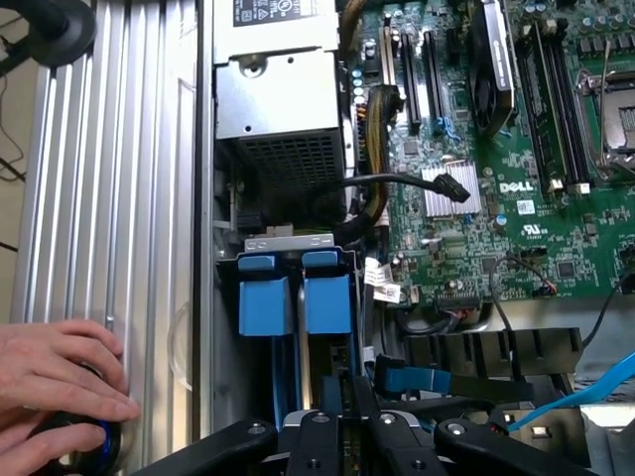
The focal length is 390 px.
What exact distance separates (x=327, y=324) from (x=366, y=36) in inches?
11.81

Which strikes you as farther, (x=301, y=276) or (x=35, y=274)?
(x=35, y=274)

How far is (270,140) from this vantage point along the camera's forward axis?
20.2 centimetres

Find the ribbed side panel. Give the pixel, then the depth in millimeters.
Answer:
(110, 178), 396 millimeters

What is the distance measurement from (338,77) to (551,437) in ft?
0.77

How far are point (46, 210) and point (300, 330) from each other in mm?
345

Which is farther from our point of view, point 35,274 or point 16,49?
point 16,49

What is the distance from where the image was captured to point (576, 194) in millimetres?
320

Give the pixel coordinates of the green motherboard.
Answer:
(466, 178)

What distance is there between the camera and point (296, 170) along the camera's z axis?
0.24 metres

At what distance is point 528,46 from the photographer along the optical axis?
335 mm

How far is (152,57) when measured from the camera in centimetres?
41.9

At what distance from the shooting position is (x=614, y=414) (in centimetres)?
21.6

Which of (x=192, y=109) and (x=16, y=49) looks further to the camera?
(x=16, y=49)

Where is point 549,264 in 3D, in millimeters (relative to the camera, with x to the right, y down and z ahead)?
(188, 18, 313)

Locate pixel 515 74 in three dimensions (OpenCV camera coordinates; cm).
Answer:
(14.0, -11.8, 27.2)

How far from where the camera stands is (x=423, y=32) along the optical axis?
1.194 feet

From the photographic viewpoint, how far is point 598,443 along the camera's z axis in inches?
8.35

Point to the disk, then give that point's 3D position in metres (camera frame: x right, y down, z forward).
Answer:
[327,298], at (0.005, 0.027, 0.187)

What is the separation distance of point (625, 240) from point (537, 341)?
0.500 feet

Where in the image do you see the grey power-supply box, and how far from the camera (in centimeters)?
[279,99], 20.1 centimeters
